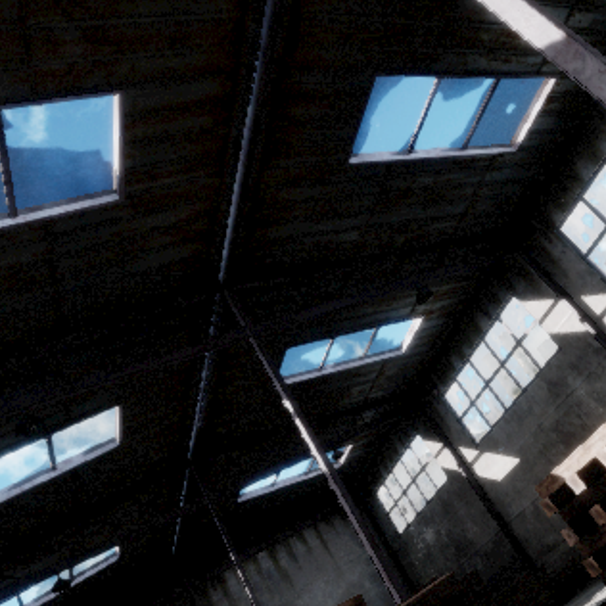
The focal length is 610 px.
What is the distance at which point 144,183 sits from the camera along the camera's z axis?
32.1ft

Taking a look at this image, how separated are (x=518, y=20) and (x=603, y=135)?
9418 millimetres

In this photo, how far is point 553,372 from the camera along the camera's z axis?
16.0 meters

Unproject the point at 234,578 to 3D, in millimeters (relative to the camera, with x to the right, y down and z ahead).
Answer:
(-2406, 10524, 24977)

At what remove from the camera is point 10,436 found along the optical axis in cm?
1291

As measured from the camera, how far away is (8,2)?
677 cm

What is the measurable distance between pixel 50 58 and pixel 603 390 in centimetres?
1374

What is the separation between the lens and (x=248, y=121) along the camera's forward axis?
9927 mm

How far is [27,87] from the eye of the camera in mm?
7602

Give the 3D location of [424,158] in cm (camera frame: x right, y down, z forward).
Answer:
(257, -302, 1225)

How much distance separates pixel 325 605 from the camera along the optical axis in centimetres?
2491

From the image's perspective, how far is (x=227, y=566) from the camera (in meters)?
25.0

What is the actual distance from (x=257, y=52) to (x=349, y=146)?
9.29 ft

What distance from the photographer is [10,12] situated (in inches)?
270

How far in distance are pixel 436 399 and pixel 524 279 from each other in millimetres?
6518

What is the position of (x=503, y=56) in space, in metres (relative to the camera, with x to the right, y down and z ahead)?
(3.79, -4.65, 10.85)
